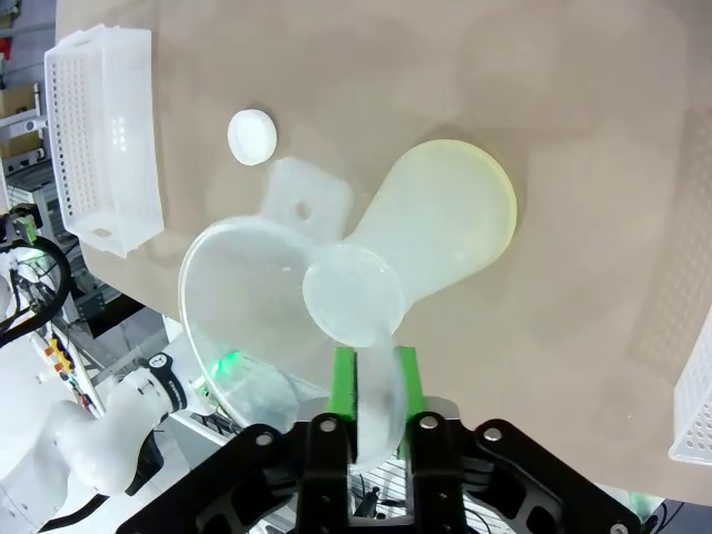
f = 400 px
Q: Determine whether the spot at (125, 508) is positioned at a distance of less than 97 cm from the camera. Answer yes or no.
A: no
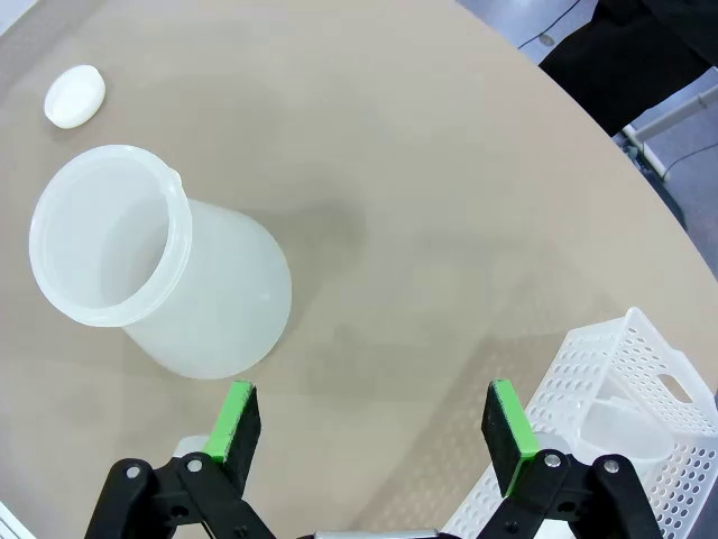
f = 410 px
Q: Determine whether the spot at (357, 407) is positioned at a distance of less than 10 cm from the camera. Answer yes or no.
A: no
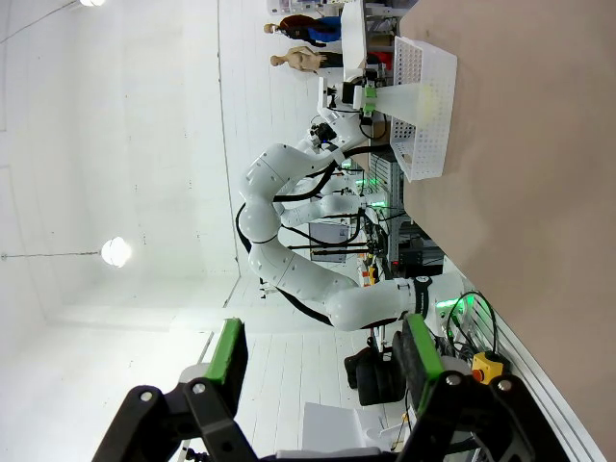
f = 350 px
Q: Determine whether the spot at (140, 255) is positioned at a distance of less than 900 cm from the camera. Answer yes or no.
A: yes
